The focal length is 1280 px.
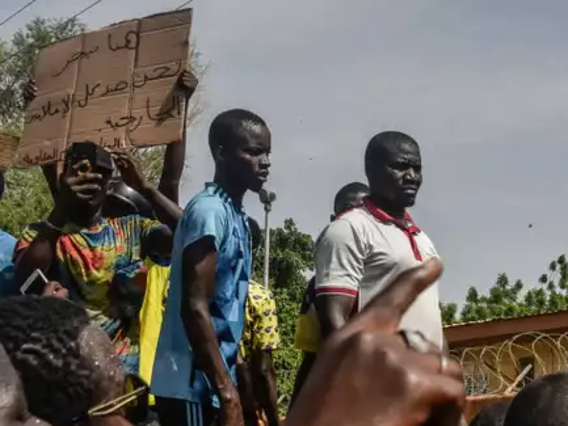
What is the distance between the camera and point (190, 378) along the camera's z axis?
3.95m

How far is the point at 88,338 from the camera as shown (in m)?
2.12

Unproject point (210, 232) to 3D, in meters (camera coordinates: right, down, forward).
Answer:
(-0.23, 0.06, 3.93)

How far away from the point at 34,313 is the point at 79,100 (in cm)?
362

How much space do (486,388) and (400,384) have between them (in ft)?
26.8

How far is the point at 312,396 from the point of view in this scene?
42.7 inches

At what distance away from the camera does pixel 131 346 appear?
4517mm

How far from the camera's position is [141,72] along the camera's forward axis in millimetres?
5360

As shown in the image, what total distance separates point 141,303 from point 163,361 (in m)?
0.43

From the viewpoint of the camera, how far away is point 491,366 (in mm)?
8835

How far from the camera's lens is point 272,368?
449 cm

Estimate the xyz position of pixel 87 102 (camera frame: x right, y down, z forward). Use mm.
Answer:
(-856, -479, 5581)

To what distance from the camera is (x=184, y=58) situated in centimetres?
522

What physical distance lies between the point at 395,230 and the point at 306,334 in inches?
18.1

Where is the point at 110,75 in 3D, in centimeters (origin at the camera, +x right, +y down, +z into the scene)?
(-74, -59, 552)

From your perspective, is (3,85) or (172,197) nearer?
(172,197)

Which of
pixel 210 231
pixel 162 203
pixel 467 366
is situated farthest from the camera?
pixel 467 366

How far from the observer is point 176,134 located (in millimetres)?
5059

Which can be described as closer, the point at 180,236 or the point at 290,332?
the point at 180,236

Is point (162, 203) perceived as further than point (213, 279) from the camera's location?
Yes

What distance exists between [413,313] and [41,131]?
15.0 ft

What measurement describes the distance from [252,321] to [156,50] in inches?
55.2

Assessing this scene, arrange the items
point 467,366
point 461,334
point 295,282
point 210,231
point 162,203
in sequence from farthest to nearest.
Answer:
1. point 295,282
2. point 461,334
3. point 467,366
4. point 162,203
5. point 210,231
